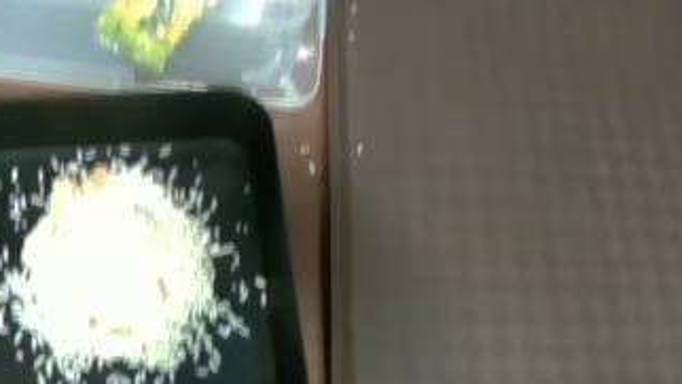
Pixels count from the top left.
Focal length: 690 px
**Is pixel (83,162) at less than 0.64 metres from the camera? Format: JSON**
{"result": true}

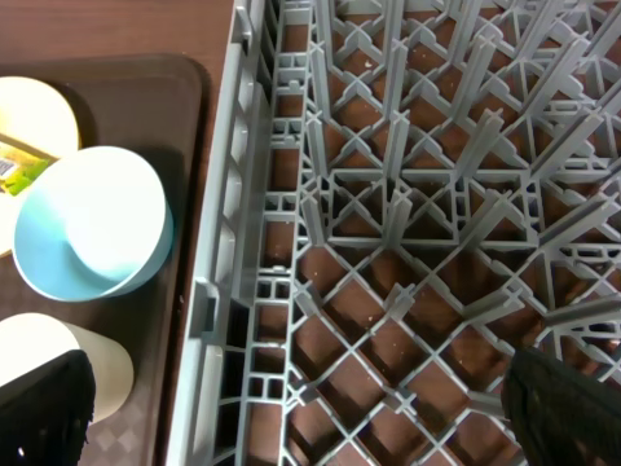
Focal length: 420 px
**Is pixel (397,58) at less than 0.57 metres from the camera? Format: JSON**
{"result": true}

